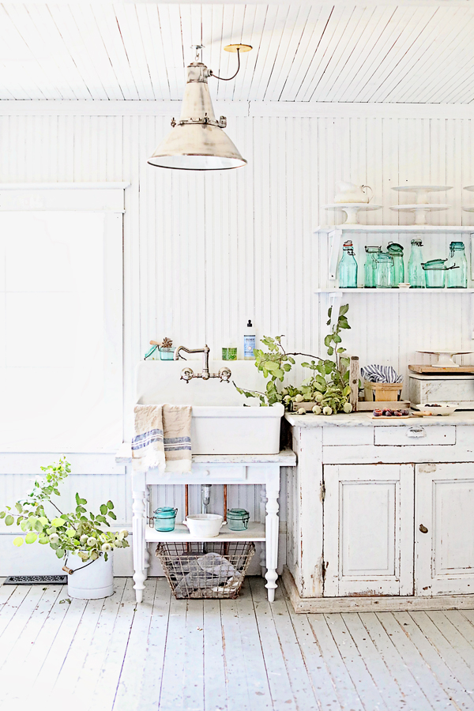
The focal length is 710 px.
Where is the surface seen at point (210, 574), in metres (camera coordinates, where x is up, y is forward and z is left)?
(-1.13, 3.66, 0.14)

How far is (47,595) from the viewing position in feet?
12.1

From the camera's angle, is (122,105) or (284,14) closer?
(284,14)

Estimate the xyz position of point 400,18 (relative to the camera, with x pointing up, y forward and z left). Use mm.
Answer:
(1341, 2832, -649)

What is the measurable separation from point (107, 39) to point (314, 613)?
2.78m

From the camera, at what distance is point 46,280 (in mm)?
3994

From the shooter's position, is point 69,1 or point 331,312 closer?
point 69,1

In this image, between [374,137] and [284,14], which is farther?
[374,137]

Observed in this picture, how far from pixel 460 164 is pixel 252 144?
1189mm

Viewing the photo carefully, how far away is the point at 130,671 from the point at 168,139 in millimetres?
2056

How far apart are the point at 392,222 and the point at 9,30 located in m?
2.19

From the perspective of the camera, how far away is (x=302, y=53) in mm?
3213

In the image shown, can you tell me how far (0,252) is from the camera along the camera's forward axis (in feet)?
13.0

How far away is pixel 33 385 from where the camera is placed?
400cm

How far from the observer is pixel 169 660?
2922 mm

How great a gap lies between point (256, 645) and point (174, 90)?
9.04ft

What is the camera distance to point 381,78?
355 centimetres

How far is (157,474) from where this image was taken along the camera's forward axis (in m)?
3.52

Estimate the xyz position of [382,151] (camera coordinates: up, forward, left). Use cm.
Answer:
(115, 400, -82)

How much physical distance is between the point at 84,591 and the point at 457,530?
1.89m

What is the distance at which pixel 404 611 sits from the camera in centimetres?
344
